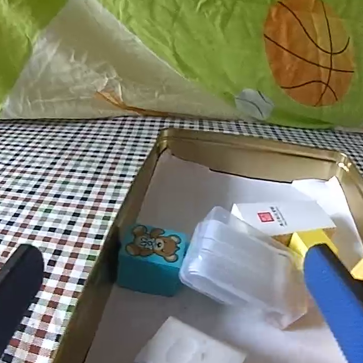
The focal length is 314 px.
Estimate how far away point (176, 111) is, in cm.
45.9
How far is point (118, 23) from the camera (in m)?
0.38
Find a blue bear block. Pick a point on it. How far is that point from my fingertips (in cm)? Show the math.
Where the fingertips would meet: pixel (172, 238), depth ≈ 13.1 cm
Blue bear block: pixel (152, 258), depth ≈ 17.7 cm
Forward = object depth − fingertip depth = 17.7 − 13.1 = 4.6 cm
Right of the fingertips ≈ -1.2 cm
Down from the fingertips ≈ 2.5 cm
Straight-line distance = √(forward² + right² + down²) = √(4.6² + (-1.2)² + 2.5²) = 5.4 cm
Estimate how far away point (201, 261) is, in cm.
16.8
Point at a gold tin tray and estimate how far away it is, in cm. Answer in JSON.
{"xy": [259, 150], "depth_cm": 30.9}
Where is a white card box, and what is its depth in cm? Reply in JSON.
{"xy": [285, 220], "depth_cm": 22.5}
